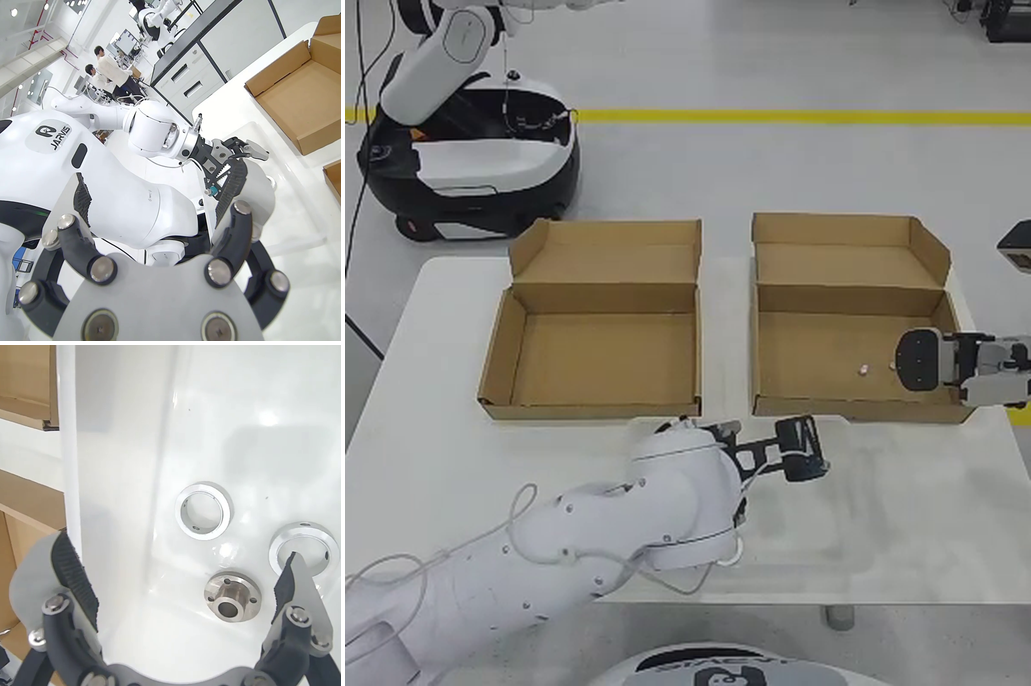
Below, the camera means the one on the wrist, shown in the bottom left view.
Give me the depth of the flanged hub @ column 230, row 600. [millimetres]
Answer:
Around 192 millimetres
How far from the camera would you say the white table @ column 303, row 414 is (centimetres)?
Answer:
Around 14.0 centimetres
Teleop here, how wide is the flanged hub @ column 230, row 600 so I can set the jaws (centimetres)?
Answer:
Around 5.5 centimetres
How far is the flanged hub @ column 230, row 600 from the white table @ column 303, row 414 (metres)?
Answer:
Around 0.151 metres
